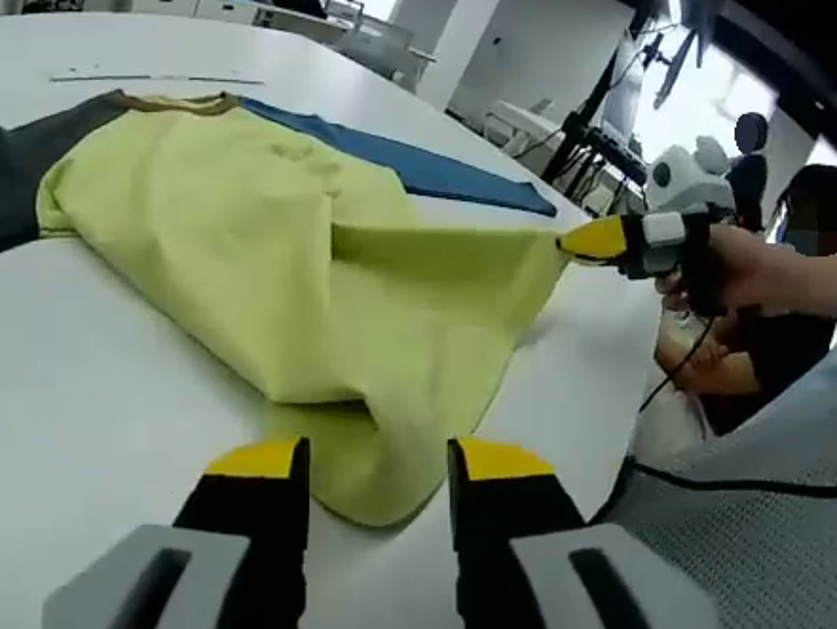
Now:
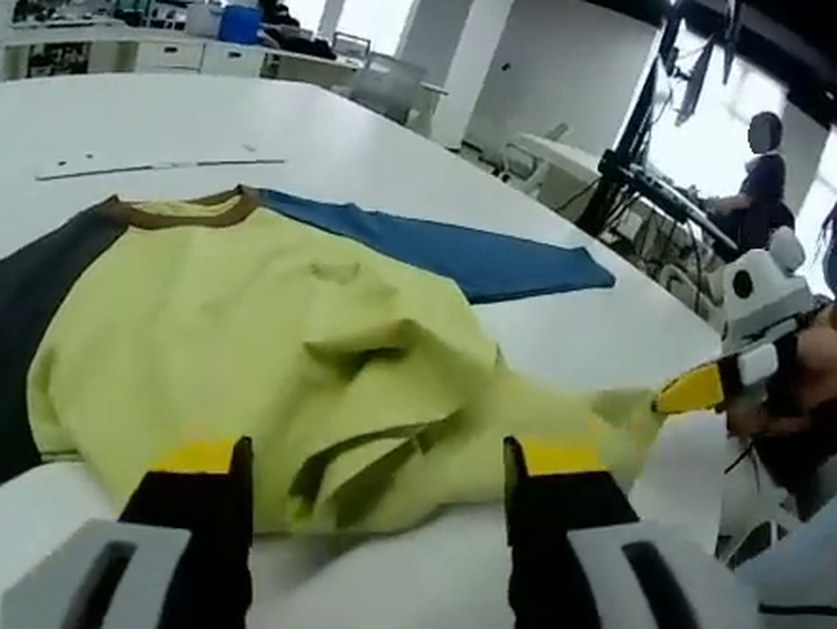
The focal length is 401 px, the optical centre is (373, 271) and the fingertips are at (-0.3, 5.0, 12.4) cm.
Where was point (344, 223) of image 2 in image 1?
[307, 126]
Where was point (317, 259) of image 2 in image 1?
[278, 142]
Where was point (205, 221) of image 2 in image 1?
[192, 110]
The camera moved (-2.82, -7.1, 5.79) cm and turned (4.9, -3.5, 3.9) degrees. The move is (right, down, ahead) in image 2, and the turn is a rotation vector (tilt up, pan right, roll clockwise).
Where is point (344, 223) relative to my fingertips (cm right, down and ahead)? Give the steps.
Same point in image 1: (307, 126)
Lens distortion: too large to triangulate
Depth by eye ≈ 36.1 cm
Right of the camera = (x − centre x) × depth ÷ focal length = (344 − 373) × 36.1 ÷ 401 = -2.6 cm
Down from the camera = (y − centre y) × depth ÷ focal length = (223 − 271) × 36.1 ÷ 401 = -4.3 cm
Offset = (right, down, depth) − fingertips = (-2.6, -4.3, 36.1) − (-0.3, 5.0, 12.4) = (-2.3, -9.3, 23.7) cm
Between the fingers? no
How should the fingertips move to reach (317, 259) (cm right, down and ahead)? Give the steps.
Same point in image 1: (278, 142)
Lens distortion: too large to triangulate
Depth by eye ≈ 29.3 cm
Right of the camera = (x − centre x) × depth ÷ focal length = (317 − 373) × 29.3 ÷ 401 = -4.1 cm
Down from the camera = (y − centre y) × depth ÷ focal length = (259 − 271) × 29.3 ÷ 401 = -0.9 cm
Offset = (right, down, depth) − fingertips = (-4.1, -0.9, 29.3) − (-0.3, 5.0, 12.4) = (-3.8, -5.9, 16.9) cm
Between the fingers? no
